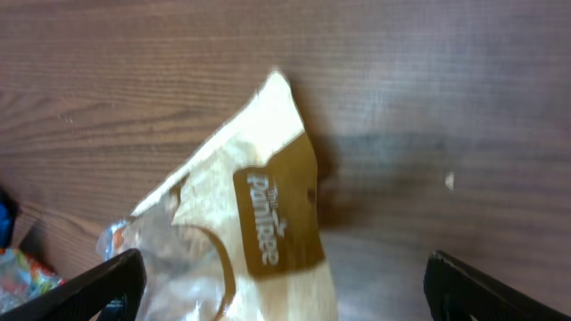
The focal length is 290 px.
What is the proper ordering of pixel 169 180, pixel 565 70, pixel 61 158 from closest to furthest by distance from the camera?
pixel 565 70 → pixel 169 180 → pixel 61 158

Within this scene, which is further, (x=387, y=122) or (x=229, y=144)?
(x=229, y=144)

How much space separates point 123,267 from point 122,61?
0.221 metres

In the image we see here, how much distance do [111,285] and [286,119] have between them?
0.446ft

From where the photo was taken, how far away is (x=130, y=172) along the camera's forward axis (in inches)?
10.11

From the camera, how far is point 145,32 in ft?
0.772

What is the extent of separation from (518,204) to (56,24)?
396 millimetres

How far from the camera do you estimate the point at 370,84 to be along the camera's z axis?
173 millimetres

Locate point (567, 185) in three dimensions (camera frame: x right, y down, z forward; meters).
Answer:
(0.141, 0.013, 0.142)

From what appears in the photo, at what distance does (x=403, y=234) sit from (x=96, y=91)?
0.282m

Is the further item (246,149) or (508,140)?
(246,149)

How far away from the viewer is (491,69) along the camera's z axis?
0.491ft

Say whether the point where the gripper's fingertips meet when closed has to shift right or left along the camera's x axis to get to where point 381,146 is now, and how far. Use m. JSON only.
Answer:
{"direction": "right", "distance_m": 0.060}

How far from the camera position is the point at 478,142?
0.508ft

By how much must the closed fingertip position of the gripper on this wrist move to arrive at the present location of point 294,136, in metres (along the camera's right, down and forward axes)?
(0.008, -0.049, 0.090)

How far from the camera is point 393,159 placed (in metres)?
0.172

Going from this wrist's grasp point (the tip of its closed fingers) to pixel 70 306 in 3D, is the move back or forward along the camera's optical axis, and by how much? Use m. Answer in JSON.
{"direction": "back", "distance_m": 0.031}

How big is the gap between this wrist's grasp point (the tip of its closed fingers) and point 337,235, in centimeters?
10.3

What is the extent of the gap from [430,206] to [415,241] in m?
0.023

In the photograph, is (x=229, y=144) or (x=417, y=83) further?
(x=229, y=144)

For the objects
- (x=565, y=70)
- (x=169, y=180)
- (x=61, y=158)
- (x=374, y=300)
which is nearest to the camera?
(x=565, y=70)

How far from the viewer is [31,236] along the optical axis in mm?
328

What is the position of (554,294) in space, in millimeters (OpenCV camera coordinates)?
(140, 70, 148)

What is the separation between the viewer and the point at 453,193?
0.530ft

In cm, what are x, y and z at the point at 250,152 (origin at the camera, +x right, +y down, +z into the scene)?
(-2.2, -0.5, 19.7)

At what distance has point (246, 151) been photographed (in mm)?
198

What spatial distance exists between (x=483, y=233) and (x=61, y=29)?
15.00 inches
